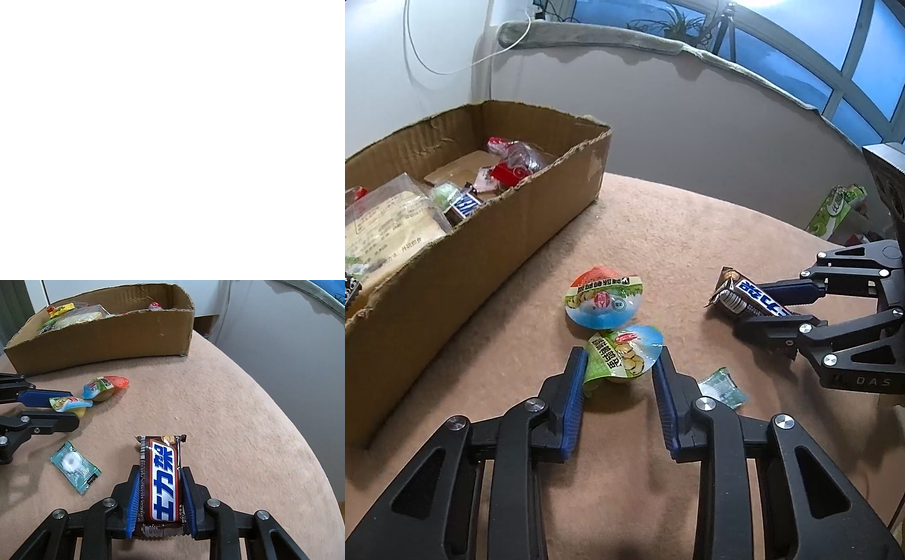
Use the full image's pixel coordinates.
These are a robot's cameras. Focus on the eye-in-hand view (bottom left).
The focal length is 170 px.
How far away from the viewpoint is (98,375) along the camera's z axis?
17.8 cm

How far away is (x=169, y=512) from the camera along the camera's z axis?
93 millimetres

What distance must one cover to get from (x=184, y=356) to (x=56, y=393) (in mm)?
155

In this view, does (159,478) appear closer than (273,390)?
Yes

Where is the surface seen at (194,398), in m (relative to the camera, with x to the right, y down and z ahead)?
(0.022, -0.021, 0.167)

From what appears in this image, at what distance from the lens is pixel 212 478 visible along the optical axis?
126 mm

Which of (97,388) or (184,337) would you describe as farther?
(184,337)

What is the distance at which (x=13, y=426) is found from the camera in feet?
0.248

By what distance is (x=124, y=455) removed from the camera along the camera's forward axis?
131 mm

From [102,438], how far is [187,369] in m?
0.121

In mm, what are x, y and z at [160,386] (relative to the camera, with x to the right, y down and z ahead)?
(-13, -35, 173)

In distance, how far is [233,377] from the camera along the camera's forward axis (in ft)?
0.624

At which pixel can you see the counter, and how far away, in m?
(239,420), 0.158 m

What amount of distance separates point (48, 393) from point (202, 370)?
16.9 centimetres

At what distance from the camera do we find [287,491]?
12.1 cm

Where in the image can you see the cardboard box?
(103, 339)

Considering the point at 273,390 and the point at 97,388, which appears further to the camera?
the point at 273,390

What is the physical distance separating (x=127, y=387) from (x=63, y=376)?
9.2cm

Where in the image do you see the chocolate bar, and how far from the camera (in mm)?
(161, 474), 103 mm

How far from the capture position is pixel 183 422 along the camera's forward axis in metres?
0.152
